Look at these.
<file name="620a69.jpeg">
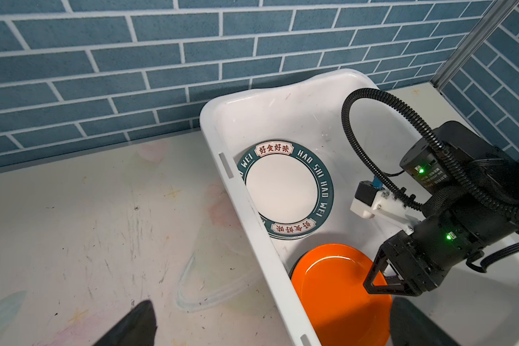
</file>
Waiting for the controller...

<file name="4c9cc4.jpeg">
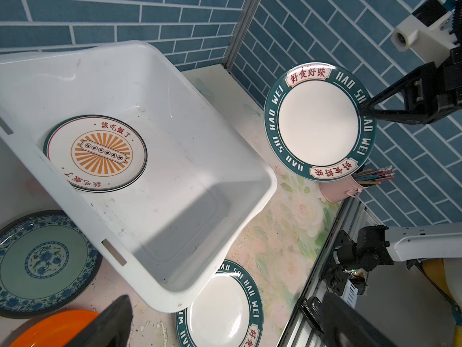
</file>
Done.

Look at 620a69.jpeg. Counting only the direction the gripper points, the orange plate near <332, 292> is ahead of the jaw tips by 19.5 centimeters.
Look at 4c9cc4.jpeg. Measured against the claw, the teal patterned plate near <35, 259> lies left.
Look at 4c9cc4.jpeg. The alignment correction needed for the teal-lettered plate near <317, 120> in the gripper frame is 14.5 centimeters to the right and 4.2 centimeters up.
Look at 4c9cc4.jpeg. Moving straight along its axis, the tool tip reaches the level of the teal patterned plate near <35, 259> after 17.2 centimeters.
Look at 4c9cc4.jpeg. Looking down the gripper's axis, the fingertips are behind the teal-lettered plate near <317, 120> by 24.9 centimeters.
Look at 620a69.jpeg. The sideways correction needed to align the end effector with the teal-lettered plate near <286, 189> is 3.3 centimeters to the right.
